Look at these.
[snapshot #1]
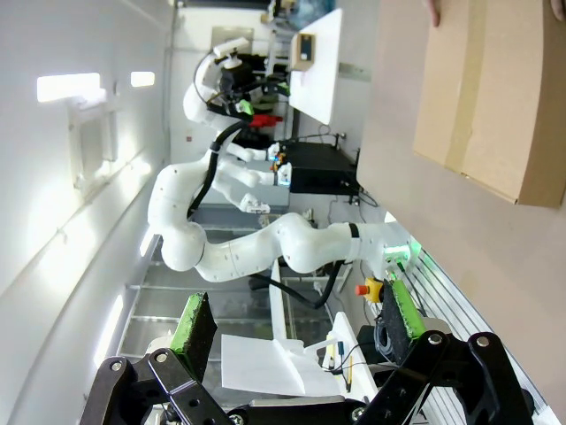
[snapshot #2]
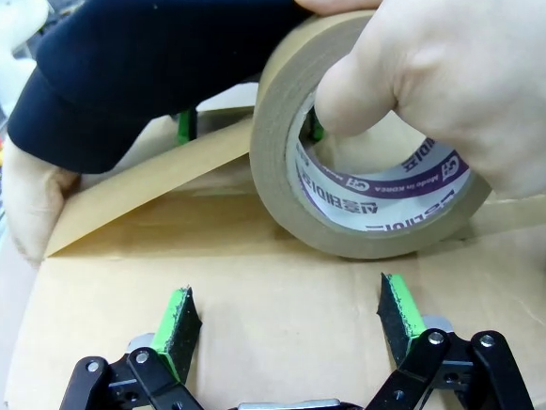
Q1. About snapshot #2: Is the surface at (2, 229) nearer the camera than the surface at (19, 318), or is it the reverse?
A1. The surface at (19, 318) is nearer.

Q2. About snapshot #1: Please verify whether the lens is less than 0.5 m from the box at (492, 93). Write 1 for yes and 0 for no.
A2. 1

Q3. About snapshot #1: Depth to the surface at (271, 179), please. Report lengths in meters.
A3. Looks like 2.76 m.

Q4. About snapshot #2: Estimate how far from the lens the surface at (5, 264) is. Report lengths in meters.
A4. The surface at (5, 264) sits about 0.32 m away.

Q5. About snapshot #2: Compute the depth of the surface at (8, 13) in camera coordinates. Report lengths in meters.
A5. Somewhere near 0.41 m.

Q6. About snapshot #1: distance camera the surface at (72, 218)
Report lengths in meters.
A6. That's 2.39 m.

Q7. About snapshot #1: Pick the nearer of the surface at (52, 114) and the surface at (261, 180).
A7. The surface at (52, 114) is closer to the camera.

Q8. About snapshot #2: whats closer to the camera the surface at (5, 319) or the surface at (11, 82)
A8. Looks like the surface at (5, 319).

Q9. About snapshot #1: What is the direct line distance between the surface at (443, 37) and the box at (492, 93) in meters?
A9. About 0.15 m.

